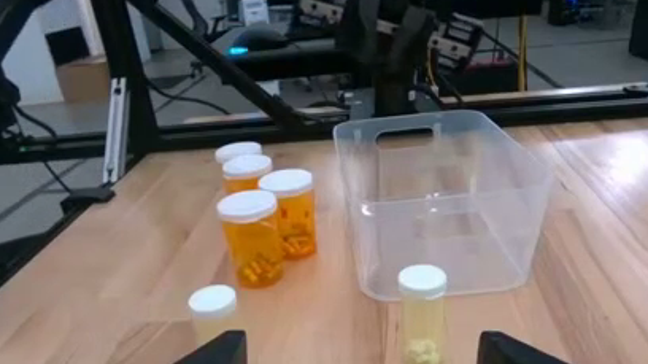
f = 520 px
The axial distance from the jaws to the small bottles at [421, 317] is 159 mm.
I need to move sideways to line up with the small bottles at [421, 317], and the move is 45 mm to the right.
